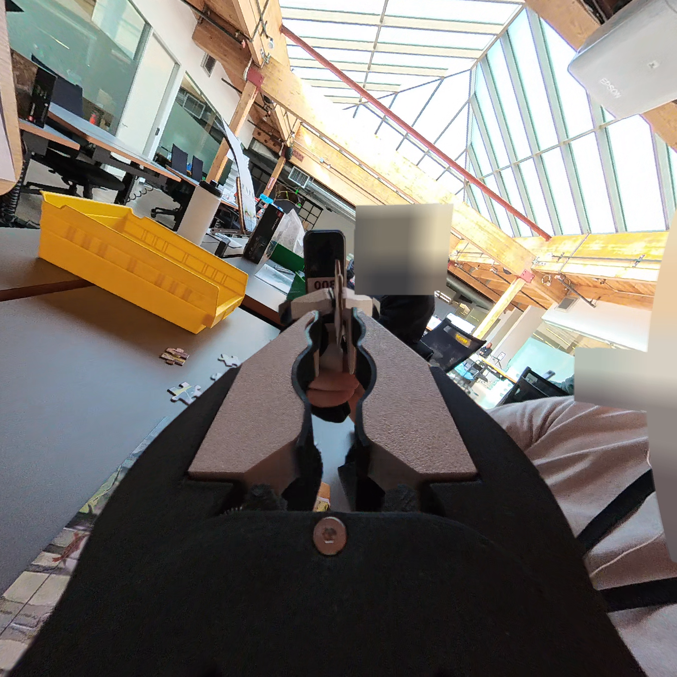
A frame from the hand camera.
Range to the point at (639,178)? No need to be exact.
approximately 16 feet
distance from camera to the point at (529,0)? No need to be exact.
approximately 6 feet
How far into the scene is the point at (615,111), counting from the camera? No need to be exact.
approximately 6 feet
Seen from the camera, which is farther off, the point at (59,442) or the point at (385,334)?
the point at (59,442)
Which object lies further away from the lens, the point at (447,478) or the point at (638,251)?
the point at (638,251)
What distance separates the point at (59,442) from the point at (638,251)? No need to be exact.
approximately 24 feet
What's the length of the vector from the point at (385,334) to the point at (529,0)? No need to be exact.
approximately 10 feet
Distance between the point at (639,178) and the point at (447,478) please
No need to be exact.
approximately 25 feet
